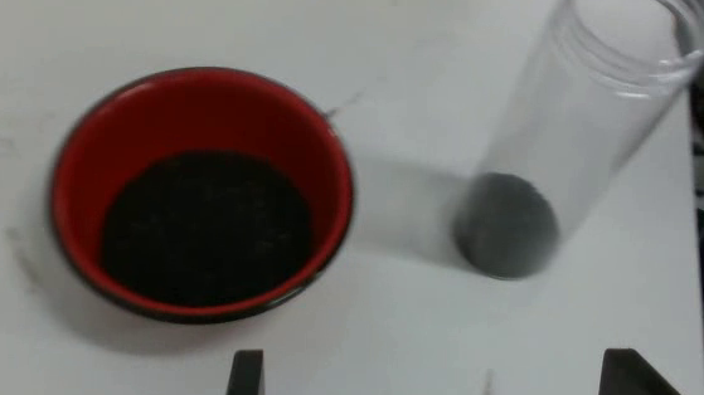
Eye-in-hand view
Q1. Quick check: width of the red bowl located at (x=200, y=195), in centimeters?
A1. 15.0 centimeters

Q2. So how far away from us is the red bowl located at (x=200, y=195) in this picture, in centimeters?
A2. 41.9 centimeters

